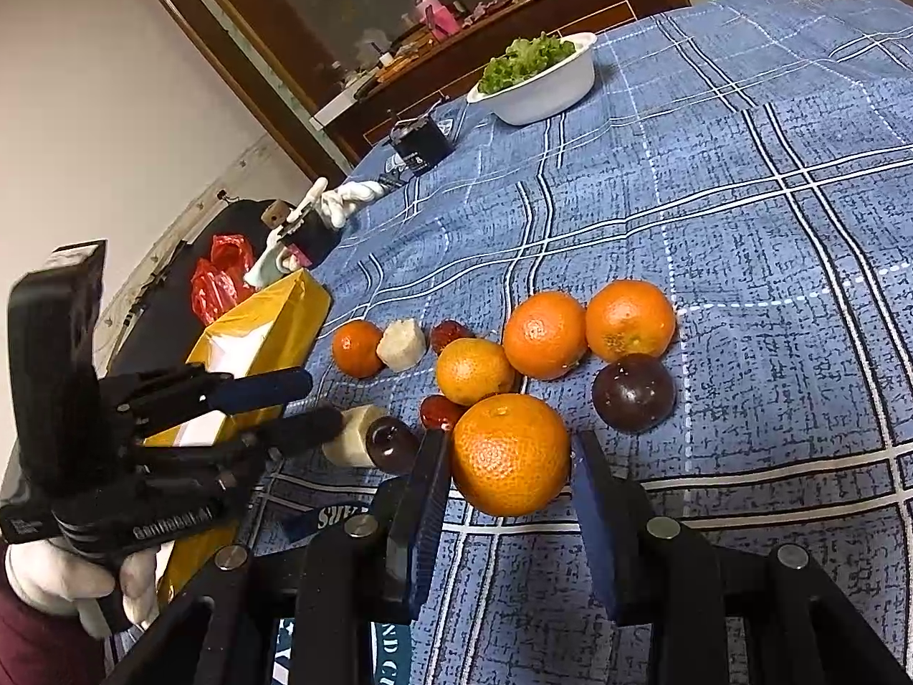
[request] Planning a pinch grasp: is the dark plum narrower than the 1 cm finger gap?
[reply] no
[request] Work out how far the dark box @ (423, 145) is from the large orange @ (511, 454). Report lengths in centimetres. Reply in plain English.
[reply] As the crow flies, the dark box to the large orange is 43.5 cm.
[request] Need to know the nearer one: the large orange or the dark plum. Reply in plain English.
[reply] Measured from the camera, the closer of the large orange and the dark plum is the large orange.
